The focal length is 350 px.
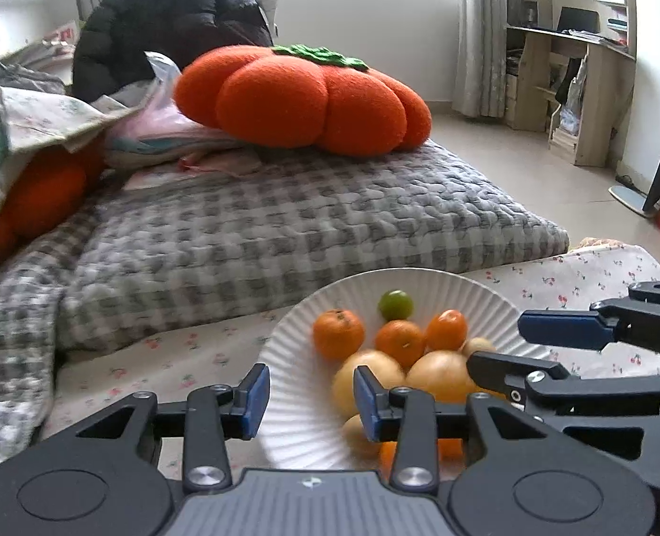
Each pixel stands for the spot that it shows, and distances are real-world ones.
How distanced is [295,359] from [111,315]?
0.625ft

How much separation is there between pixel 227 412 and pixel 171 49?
107.1cm

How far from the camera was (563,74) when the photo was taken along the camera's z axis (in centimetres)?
163.1

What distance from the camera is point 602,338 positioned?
0.396ft

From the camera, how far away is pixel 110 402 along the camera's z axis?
25.3cm

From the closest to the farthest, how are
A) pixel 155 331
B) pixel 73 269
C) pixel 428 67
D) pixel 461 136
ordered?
1. pixel 155 331
2. pixel 73 269
3. pixel 461 136
4. pixel 428 67

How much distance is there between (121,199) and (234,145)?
7.30 inches

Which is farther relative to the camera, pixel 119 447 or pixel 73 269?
pixel 73 269

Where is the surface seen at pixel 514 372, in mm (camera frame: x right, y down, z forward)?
(77, 41, 127)

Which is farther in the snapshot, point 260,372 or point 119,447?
point 260,372

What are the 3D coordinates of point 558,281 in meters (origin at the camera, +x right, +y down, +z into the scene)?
(0.261, 0.011, 0.341)

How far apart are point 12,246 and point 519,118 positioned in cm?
251.1

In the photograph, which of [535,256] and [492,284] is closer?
[492,284]

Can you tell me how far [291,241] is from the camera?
33.1cm

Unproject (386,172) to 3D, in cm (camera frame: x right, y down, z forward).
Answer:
(6.8, -11.4, 40.6)

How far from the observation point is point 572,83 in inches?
51.18

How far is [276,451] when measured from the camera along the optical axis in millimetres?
187

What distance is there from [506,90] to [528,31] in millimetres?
459

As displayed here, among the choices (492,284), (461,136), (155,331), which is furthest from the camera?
(461,136)

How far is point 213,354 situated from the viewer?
0.291 metres

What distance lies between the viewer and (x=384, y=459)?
0.180 metres

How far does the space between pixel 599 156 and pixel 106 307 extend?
2231mm

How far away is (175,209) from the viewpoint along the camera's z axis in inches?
14.56
